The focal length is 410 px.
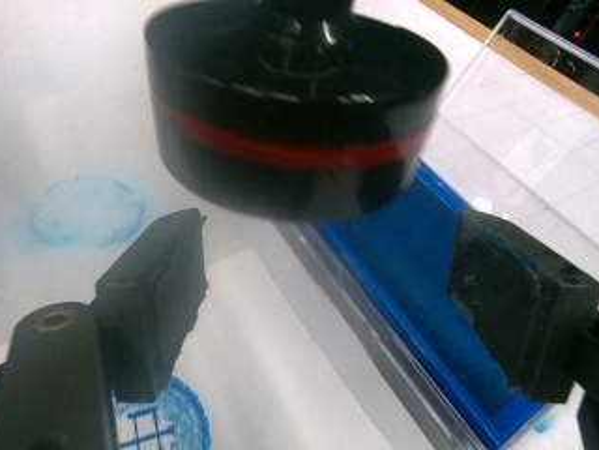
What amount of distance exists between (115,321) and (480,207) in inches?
8.67

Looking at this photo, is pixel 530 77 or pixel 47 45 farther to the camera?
pixel 530 77

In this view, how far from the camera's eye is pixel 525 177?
267 mm

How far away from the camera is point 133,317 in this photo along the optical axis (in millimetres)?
67

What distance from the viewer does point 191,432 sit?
0.132m

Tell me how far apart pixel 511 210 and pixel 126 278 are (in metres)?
0.233

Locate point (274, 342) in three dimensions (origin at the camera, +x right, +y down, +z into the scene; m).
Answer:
(-0.010, 0.046, 0.158)

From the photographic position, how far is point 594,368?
0.068m

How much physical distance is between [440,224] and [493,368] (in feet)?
0.234

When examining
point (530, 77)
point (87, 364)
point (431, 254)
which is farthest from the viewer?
point (530, 77)

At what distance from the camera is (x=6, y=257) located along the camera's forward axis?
0.527ft

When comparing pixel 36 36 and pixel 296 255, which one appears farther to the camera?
pixel 36 36

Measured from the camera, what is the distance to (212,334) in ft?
0.511

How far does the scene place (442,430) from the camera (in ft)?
0.485

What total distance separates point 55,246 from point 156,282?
0.408 feet

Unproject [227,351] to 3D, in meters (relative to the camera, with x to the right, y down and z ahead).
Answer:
(-0.027, 0.048, 0.153)

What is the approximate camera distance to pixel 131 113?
234mm
